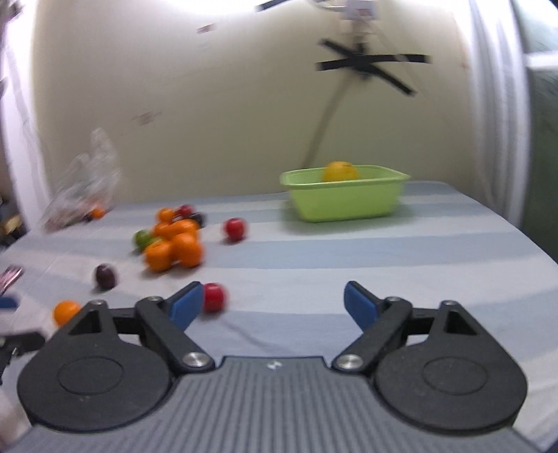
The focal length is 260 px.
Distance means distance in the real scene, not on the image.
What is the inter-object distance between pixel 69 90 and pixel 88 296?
2.382ft

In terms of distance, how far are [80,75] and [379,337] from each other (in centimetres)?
89.8

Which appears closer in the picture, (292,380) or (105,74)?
(292,380)

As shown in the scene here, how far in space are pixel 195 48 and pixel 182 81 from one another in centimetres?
8.2

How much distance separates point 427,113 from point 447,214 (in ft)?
0.836

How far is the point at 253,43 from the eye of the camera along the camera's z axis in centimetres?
44.0

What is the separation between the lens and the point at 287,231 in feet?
1.087

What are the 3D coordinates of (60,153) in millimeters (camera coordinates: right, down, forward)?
(-727, -241, 634)

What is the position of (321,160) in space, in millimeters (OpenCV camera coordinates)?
(97, -133, 518)

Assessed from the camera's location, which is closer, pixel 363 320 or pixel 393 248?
pixel 363 320

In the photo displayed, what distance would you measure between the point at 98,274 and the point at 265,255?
0.193 meters

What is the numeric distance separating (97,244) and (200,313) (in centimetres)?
30.4

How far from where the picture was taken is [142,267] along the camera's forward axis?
285 mm

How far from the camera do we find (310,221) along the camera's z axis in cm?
35.0

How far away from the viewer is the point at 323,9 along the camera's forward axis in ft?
1.260

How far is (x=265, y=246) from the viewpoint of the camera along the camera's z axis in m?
0.301

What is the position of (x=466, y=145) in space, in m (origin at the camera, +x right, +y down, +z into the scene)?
(0.419, -0.173, 0.435)

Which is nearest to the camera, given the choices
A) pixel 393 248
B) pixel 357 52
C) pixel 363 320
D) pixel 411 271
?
pixel 363 320

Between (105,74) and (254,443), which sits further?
(105,74)

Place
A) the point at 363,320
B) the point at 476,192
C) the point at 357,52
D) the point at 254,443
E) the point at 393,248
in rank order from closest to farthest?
the point at 254,443 < the point at 363,320 < the point at 393,248 < the point at 357,52 < the point at 476,192

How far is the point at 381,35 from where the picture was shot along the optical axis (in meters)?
0.385

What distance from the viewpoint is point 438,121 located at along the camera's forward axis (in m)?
0.433

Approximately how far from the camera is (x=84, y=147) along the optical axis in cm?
60.6
